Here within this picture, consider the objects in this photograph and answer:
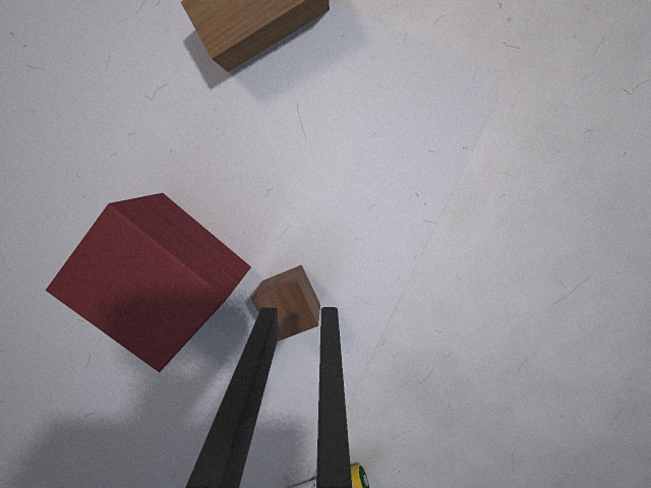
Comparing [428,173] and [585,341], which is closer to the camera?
[428,173]

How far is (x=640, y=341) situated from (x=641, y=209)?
91mm

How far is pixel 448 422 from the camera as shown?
0.230 m

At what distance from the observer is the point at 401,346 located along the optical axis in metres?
0.214

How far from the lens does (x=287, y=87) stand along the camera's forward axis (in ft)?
0.566

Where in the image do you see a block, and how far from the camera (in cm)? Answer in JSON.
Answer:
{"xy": [290, 301], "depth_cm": 17.5}

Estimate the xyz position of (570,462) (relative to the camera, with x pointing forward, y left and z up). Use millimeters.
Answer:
(237, -187, -166)

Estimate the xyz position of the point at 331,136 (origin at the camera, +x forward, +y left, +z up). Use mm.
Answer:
(179, -3, 62)

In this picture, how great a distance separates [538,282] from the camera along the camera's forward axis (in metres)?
0.200

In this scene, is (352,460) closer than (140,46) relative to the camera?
No

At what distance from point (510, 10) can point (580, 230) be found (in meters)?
0.131

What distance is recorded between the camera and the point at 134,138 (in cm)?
18.2

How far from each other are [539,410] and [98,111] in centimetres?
35.0

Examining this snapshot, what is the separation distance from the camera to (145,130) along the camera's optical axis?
7.10 inches

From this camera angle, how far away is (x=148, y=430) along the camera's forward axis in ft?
0.781

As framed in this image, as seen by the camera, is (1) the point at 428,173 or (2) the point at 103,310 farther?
(1) the point at 428,173

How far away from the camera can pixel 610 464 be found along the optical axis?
23.7 centimetres
